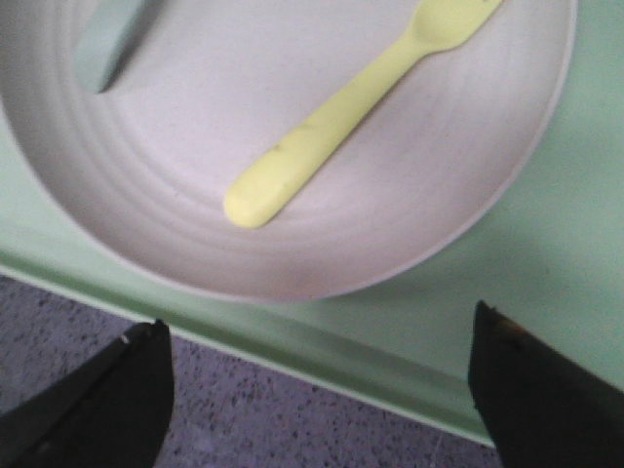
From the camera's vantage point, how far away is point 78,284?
0.689 feet

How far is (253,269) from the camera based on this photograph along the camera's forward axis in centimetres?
19.4

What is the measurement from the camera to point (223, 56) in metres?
0.211

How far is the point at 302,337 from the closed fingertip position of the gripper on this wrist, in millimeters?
92

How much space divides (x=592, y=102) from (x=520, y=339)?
154 millimetres

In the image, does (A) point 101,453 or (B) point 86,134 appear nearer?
(A) point 101,453

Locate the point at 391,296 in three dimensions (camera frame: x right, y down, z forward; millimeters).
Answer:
(36, 32, 207)

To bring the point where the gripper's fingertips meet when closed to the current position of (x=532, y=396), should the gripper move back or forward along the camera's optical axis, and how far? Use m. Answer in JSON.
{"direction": "back", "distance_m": 0.030}

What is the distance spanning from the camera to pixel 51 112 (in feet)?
0.642

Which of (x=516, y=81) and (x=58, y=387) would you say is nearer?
(x=58, y=387)

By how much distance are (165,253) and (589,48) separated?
7.78 inches

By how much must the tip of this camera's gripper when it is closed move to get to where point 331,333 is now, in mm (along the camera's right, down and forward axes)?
(7, 16, 91)

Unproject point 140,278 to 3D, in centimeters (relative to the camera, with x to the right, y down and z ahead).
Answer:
(-7.3, 2.4, 21.0)

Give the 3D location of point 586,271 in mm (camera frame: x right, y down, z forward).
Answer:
(117, 21, 204)

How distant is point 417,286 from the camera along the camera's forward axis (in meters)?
0.207

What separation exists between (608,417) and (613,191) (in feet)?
0.539

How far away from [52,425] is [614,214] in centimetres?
21.6

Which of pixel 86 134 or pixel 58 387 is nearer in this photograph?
pixel 58 387

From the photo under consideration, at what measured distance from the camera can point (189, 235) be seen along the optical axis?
0.199 meters

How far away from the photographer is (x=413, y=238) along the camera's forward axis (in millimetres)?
192

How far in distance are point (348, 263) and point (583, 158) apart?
111 mm

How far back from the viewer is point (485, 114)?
20.7 centimetres

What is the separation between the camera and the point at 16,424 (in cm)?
7.3

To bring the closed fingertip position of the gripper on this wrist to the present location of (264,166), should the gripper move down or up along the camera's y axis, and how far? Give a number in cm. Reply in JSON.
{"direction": "up", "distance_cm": 5.6}

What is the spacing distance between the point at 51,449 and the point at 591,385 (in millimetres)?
84
